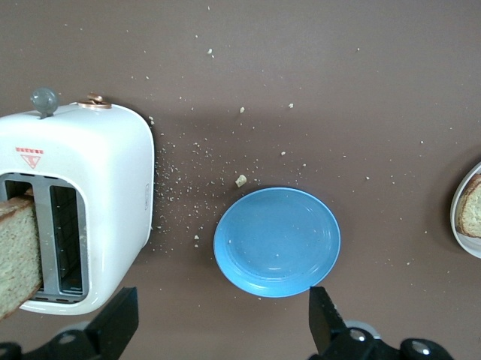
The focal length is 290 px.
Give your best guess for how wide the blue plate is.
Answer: 19.8 cm
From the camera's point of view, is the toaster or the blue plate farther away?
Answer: the blue plate
